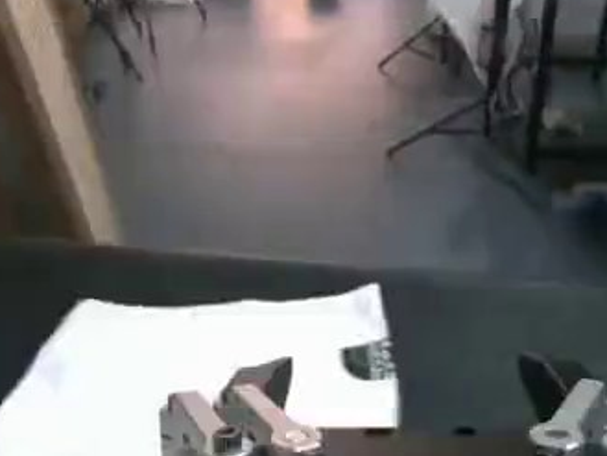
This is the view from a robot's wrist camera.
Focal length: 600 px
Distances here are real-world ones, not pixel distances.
Question: Give me the direct distance from point [355, 216] to point [430, 67].
Answer: Somewhere around 1.65 m.

Question: In terms of distance from the camera, does point [355, 216] exceed point [316, 298]? Yes or no?
Answer: yes

Question: Straight-line distance, point [329, 95] to point [336, 45]?
Answer: approx 0.89 m

Question: I want to know how far point [344, 344] is from point [316, 298].
Answer: The distance is about 0.04 m.

Question: Guess how far point [430, 67] is from the lens.
Answer: About 3.37 m from the camera.

Question: Please tell me the depth of point [344, 344] as seen from the camera.
Answer: Estimated at 0.33 m.

Question: What depth does the camera see point [176, 351] at?
Answer: Maybe 0.33 m.

Question: How much distance separates the camera from point [336, 45]?
Answer: The camera is 3.83 m from point [336, 45].

